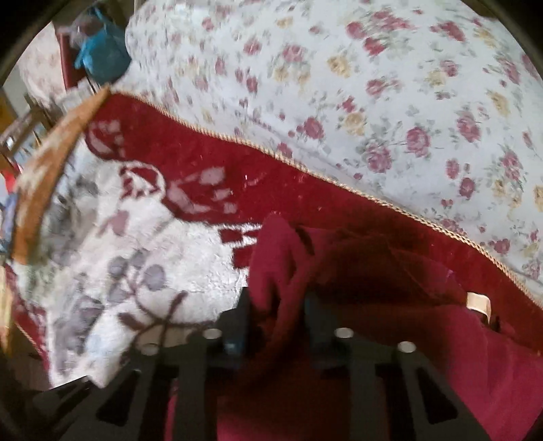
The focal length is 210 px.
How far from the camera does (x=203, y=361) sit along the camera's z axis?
2.45 inches

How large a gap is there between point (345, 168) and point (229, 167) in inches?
5.27

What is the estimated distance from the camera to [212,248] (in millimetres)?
176

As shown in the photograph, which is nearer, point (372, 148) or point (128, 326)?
point (128, 326)

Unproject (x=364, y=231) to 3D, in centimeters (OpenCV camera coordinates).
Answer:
(9.0, -0.9, 18.9)

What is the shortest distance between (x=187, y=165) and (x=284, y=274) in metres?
0.22

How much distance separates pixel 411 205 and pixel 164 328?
261 mm

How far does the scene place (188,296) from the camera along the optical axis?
15.2 centimetres

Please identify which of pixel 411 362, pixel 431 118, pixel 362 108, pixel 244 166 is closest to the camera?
pixel 411 362

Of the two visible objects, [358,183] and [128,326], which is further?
[358,183]

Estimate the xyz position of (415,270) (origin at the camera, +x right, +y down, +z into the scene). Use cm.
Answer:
(11.5, 2.4, 13.9)

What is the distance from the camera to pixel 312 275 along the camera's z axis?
0.12 m

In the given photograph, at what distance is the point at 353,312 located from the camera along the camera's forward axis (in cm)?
12.0

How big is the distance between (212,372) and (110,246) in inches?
8.87

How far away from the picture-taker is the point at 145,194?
244mm

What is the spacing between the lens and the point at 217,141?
270 millimetres

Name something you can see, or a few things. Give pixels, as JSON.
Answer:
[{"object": "cream label", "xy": [476, 303]}, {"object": "red garment", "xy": [461, 356]}]

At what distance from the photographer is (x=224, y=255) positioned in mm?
171
